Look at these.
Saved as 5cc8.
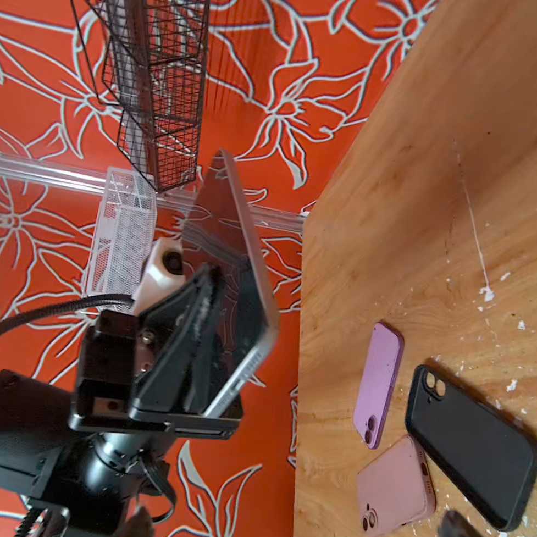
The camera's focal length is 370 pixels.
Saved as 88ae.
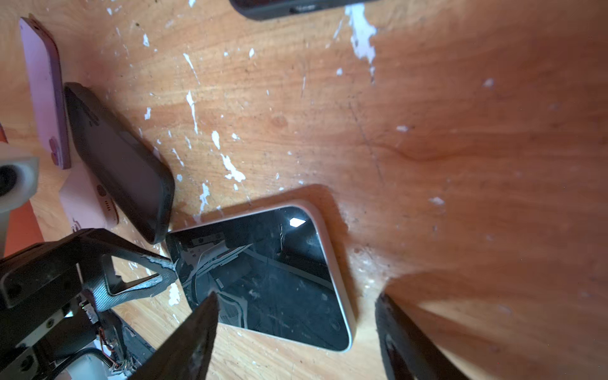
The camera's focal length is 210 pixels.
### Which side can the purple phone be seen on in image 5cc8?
right

